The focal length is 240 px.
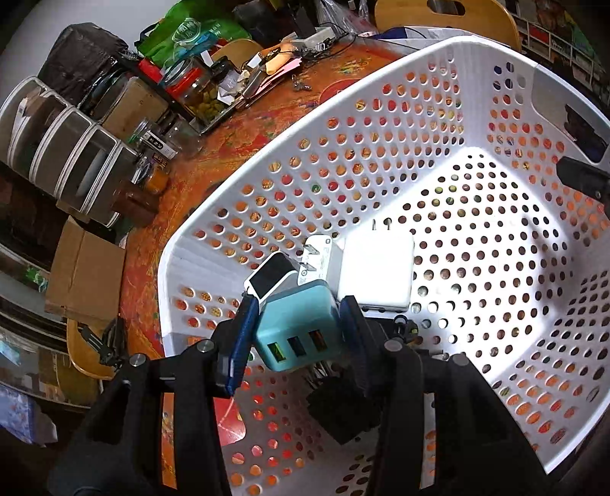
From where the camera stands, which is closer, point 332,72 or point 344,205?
point 344,205

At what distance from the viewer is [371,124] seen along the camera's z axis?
0.476 ft

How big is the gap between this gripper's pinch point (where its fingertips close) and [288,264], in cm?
5.9

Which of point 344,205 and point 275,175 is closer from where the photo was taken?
point 275,175

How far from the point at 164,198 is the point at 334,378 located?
536 mm

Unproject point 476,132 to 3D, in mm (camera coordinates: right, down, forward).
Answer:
(175, -105, 164)

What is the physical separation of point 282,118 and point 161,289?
351mm

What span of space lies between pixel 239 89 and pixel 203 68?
0.395ft

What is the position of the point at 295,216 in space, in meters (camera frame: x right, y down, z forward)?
(-0.003, -0.018, 0.185)

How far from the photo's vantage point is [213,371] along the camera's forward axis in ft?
0.218

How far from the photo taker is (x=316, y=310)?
4.24 inches

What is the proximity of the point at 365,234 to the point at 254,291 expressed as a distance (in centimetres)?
10.1

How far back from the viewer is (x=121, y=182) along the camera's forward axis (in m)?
0.440

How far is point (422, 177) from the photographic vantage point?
0.645ft

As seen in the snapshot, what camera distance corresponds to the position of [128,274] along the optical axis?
467mm

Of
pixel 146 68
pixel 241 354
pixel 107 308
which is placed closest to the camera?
pixel 241 354

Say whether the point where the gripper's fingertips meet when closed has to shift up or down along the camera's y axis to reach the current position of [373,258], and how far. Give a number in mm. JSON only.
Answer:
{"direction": "up", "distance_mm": 20}

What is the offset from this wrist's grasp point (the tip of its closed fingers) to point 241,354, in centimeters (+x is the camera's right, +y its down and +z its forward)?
(-2.2, 1.0, -5.0)

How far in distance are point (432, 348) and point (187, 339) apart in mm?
174

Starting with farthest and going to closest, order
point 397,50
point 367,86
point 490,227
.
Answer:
point 397,50 → point 490,227 → point 367,86

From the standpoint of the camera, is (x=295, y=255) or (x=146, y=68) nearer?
(x=295, y=255)

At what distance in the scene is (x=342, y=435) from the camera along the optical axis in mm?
123

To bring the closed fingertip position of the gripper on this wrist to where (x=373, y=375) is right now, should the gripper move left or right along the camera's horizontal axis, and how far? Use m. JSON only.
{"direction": "right", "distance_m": 0.024}

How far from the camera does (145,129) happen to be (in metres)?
0.465

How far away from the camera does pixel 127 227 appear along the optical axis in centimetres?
54.8

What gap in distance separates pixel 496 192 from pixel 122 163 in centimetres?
75.2

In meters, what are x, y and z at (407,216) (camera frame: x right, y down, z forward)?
(0.098, -0.021, 0.195)
